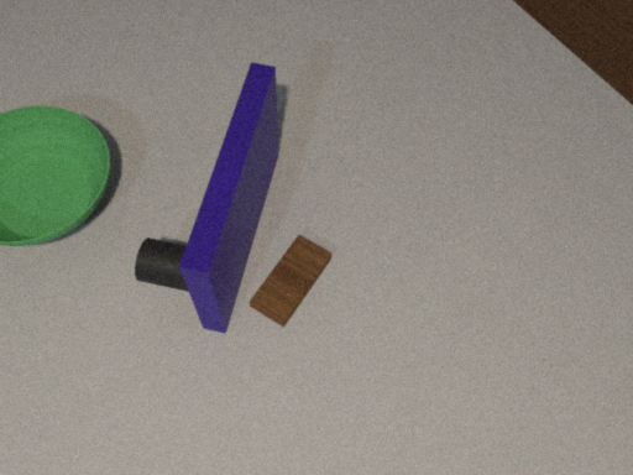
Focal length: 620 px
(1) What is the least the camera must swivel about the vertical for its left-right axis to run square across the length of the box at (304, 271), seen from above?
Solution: 29 degrees.
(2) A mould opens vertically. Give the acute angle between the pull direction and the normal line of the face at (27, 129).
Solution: 59 degrees.
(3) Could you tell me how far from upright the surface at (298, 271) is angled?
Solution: 90 degrees.
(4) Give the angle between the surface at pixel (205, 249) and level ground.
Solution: 0 degrees.
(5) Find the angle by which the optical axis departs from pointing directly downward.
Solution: 28 degrees.
